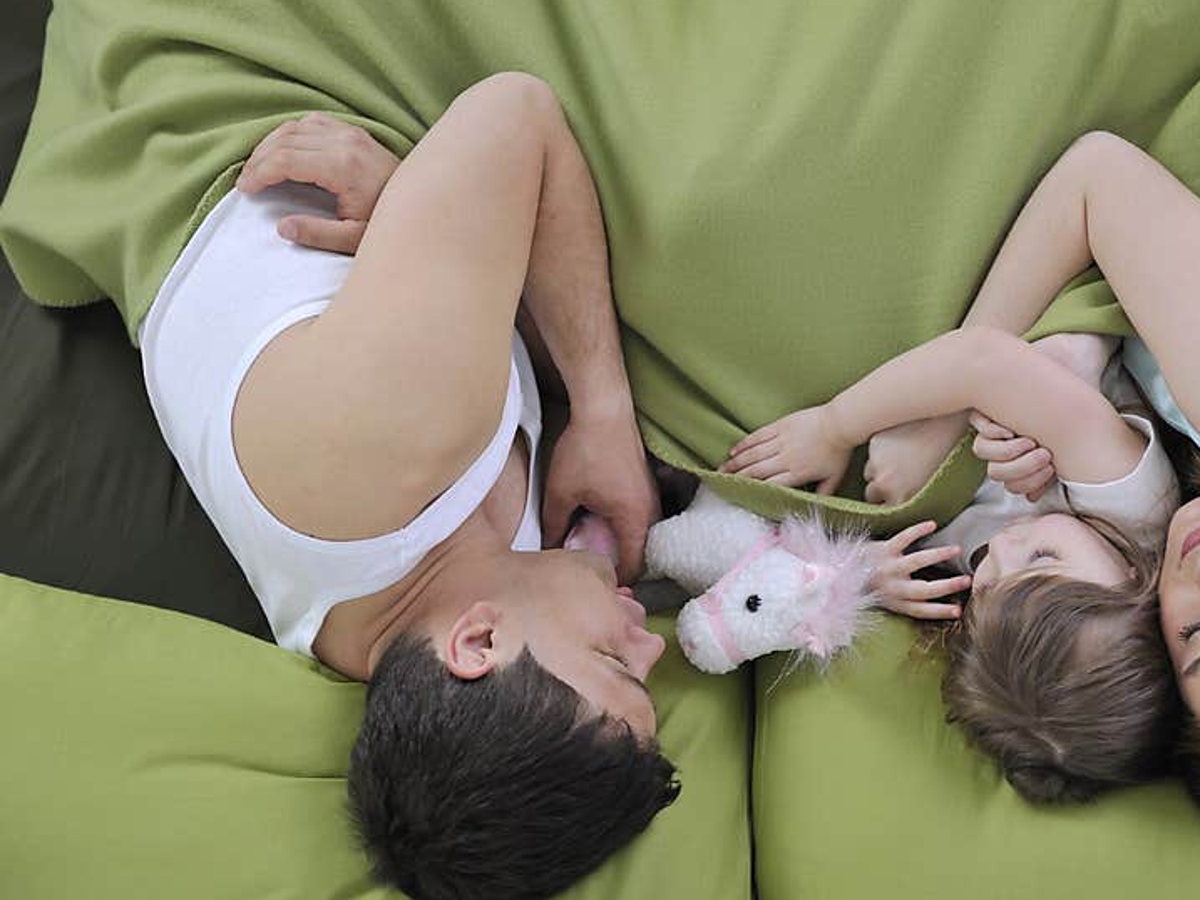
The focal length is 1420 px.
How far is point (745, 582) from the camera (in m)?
1.333
